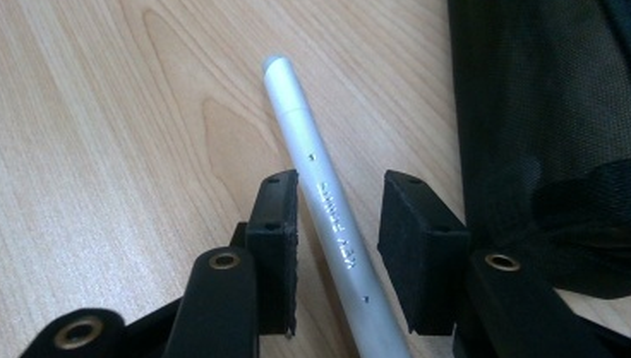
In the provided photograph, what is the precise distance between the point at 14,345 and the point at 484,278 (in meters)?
0.125

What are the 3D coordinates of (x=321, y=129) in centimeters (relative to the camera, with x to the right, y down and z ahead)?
(0.2, -1.9, 14.3)

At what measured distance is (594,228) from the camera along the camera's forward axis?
0.251 feet

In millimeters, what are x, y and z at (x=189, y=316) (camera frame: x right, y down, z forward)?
(-19, 21, 56)

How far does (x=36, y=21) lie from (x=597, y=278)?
22.4 centimetres

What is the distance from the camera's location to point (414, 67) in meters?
0.161

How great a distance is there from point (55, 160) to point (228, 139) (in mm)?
61

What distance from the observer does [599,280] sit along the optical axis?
0.099m

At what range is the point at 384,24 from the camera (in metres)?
0.172

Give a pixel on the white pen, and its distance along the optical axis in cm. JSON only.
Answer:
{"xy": [330, 230], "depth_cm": 11.6}

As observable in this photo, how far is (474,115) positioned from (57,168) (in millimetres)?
143

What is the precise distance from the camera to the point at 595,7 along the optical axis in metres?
0.080

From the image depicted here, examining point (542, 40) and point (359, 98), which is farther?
point (359, 98)

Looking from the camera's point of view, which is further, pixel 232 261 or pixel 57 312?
pixel 57 312

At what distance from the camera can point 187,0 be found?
0.558ft

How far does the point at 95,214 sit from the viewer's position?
121 millimetres

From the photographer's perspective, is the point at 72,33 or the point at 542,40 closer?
the point at 542,40

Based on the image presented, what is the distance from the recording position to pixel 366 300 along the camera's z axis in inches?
4.17
